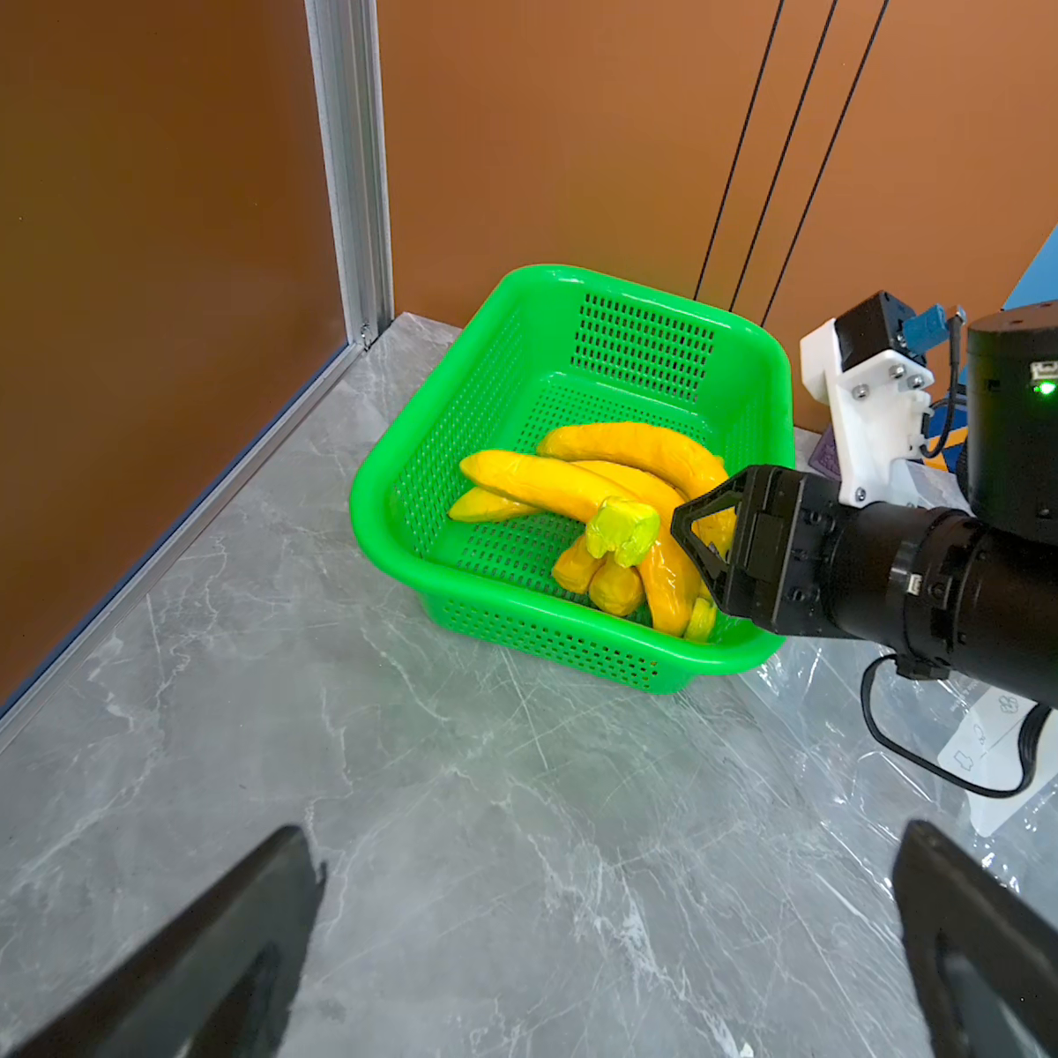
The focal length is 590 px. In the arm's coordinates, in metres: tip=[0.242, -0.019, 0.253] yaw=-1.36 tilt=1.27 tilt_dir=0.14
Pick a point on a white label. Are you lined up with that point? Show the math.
White label: pixel (981, 755)
Spot straight below the gripper: (493, 1047)
Error right in the image ≈ 0.291 m
Error up in the image ≈ 0.136 m
Image right, in the arm's axes = (cos(yaw), sin(yaw)) = (cos(-1.36), sin(-1.36)) = (0.209, -0.978)
Image up, in the arm's axes = (-sin(yaw), cos(yaw)) = (0.978, 0.209)
Move = error right · image right + error up · image up = 0.291 · (0.209, -0.978) + 0.136 · (0.978, 0.209) = (0.194, -0.256) m
Goal = tip + move = (0.242, -0.019) + (0.194, -0.256) = (0.436, -0.275) m
Distance to move = √(0.194² + (-0.256)²) = 0.321 m
Lined up (within 0.02 m)? 0.321 ≥ 0.02, so no
